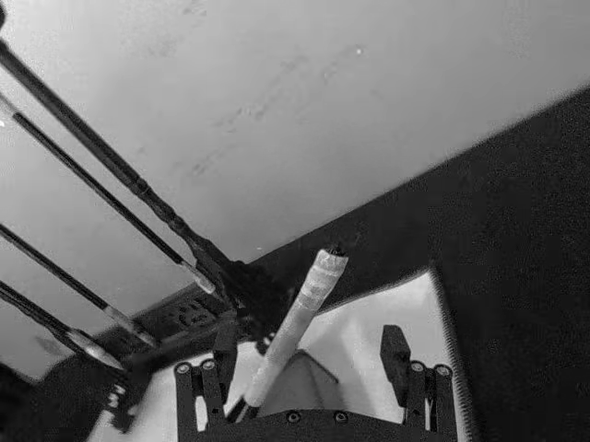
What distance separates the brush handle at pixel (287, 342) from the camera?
~7.7 inches

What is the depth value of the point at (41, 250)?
~23.9 inches

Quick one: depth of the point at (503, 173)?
~12.9 inches

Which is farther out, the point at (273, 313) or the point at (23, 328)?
The point at (23, 328)

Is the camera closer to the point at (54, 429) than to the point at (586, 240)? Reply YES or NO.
NO

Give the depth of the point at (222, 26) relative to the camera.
~14.1 inches

